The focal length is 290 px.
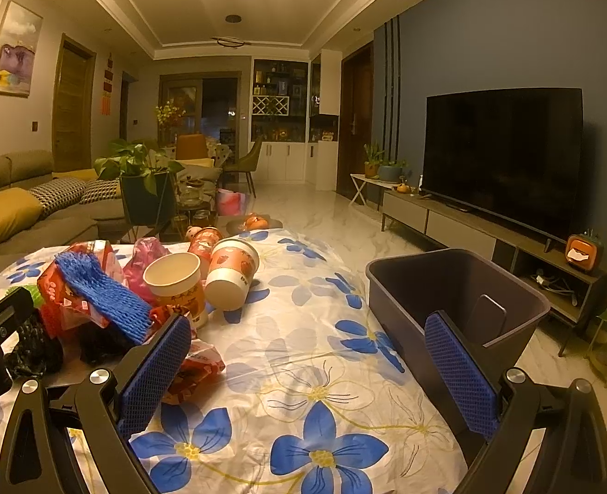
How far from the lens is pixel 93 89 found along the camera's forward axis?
2513mm

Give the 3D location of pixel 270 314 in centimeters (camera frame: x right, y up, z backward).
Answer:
(-4.3, -8.9, -36.8)

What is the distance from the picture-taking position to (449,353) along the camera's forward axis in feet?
0.279

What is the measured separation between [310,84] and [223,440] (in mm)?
5323

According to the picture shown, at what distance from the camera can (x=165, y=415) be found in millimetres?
223

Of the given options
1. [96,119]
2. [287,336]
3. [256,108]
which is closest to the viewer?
[287,336]

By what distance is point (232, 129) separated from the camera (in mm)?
4748

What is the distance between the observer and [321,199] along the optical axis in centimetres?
390.8

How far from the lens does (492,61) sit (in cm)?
135.3

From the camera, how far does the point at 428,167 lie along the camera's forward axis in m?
2.115

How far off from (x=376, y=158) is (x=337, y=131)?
1.835 m

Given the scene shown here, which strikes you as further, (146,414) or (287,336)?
(287,336)

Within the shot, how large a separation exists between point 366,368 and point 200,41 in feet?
17.308

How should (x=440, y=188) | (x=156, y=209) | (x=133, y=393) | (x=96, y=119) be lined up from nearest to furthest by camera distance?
(x=133, y=393) < (x=156, y=209) < (x=440, y=188) < (x=96, y=119)

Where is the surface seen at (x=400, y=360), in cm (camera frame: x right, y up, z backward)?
(12.9, -15.2, -34.4)

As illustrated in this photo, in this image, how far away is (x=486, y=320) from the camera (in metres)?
0.400

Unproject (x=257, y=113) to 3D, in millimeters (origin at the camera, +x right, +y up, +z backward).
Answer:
(-831, 2380, -4695)

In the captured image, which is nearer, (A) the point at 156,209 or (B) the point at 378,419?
(B) the point at 378,419

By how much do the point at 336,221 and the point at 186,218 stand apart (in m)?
1.963

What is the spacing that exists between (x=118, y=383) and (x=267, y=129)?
5254 mm

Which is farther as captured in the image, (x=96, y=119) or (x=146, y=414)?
(x=96, y=119)

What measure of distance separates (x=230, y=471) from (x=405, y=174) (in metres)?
2.871

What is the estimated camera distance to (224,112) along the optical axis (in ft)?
15.174
